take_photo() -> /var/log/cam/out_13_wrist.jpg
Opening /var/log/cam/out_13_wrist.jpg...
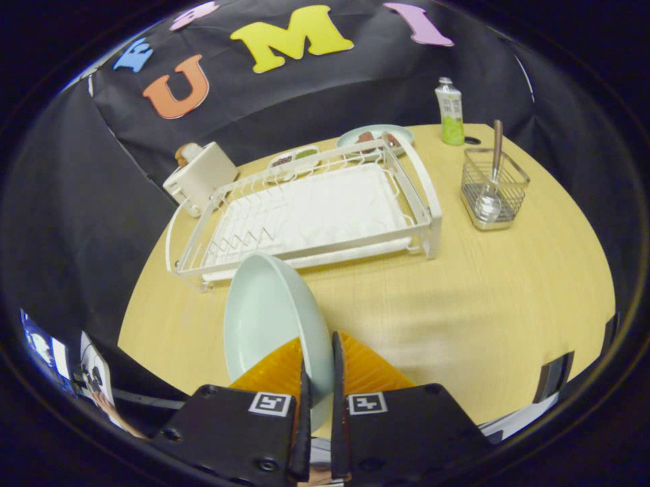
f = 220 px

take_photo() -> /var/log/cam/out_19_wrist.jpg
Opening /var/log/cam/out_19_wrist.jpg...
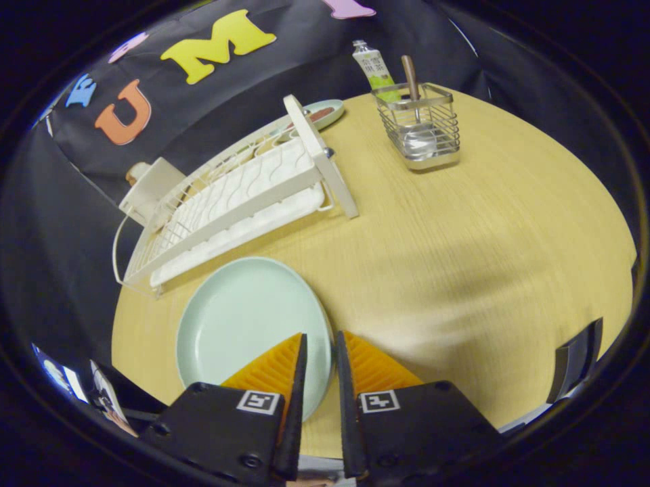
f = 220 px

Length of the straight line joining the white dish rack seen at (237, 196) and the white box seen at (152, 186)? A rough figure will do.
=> 13 in
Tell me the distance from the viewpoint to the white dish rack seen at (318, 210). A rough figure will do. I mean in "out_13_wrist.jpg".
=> 15 in
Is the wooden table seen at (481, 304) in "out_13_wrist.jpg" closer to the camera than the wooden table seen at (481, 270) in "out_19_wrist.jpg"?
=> No
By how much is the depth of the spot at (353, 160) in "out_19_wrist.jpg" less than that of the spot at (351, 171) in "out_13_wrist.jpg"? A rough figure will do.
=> 6 in
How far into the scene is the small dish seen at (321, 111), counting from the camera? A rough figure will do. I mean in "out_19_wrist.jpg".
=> 17 in
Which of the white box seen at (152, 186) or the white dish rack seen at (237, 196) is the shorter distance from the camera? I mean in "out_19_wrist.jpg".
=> The white dish rack
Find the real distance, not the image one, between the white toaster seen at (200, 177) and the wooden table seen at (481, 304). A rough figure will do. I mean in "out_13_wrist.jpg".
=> 25 in
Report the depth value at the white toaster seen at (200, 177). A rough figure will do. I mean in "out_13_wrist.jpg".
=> 18 in
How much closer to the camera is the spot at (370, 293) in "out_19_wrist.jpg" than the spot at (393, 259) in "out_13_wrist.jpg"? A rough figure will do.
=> 5 in
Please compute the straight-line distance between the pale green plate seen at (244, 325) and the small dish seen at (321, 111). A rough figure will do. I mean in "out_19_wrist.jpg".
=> 21 in
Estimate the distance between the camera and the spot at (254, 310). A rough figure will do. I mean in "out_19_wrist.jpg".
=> 8 in
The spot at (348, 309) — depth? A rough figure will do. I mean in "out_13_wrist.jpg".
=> 10 in
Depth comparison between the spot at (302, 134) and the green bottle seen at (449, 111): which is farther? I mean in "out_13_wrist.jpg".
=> The spot at (302, 134)
